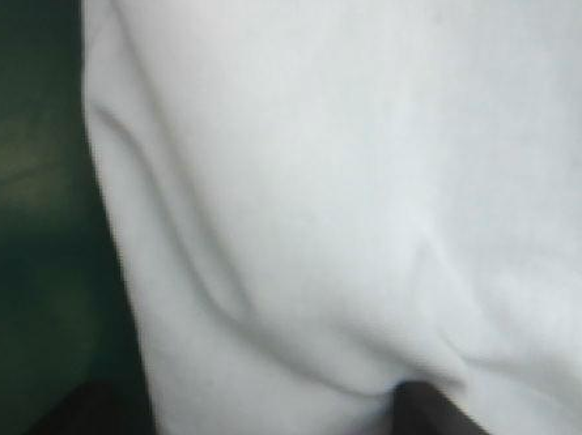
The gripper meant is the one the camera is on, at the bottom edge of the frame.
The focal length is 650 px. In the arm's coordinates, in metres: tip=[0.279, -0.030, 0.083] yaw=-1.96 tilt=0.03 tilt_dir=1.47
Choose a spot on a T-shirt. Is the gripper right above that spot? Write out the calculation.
T-shirt: pixel (390, 171)
Where the gripper would land: (262, 427)
Offset right in the image ~ 0.022 m
Offset up in the image ~ 0.047 m
Image right, in the arm's axes = (cos(yaw), sin(yaw)) = (cos(-1.96), sin(-1.96)) = (-0.379, -0.925)
Image up, in the arm's axes = (-sin(yaw), cos(yaw)) = (0.925, -0.379)
Move = offset right * image right + offset up * image up = 0.022 * (-0.379, -0.925) + 0.047 * (0.925, -0.379) = (0.035, -0.038) m
Target = tip + move = (0.279, -0.030) + (0.035, -0.038) = (0.314, -0.068) m
Length of the move = sqrt(0.035**2 + (-0.038)**2) = 0.052 m
Lined up (within 0.02 m)? 0.052 >= 0.02, so no
